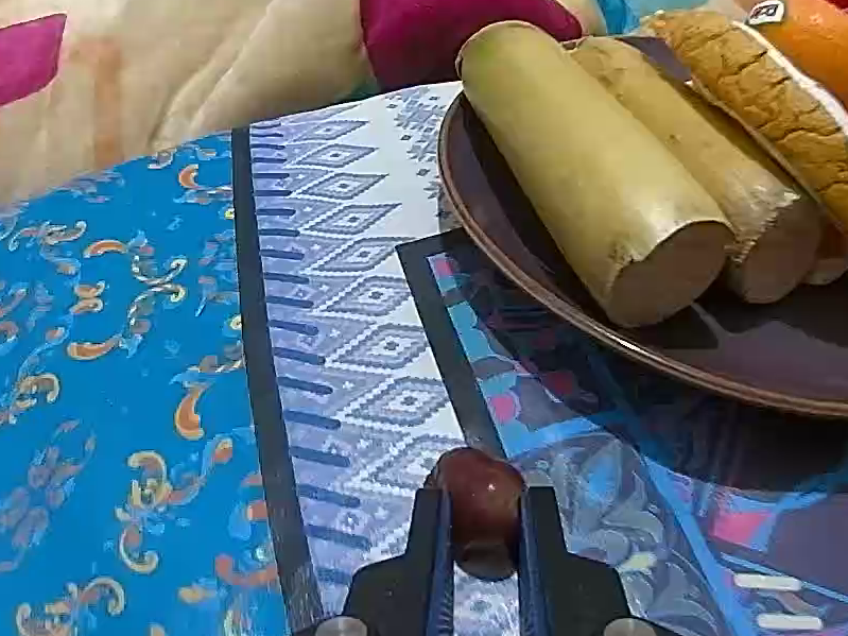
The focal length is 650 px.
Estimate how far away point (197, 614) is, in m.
0.114
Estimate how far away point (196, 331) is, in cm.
16.5
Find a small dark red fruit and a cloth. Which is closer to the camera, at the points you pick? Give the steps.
Small dark red fruit: pixel (484, 491), depth ≈ 11.7 cm
Cloth: pixel (65, 35), depth ≈ 35.2 cm
Compare the depths: 11.7 < 35.2
Closer to the camera: small dark red fruit
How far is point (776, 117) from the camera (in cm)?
14.1
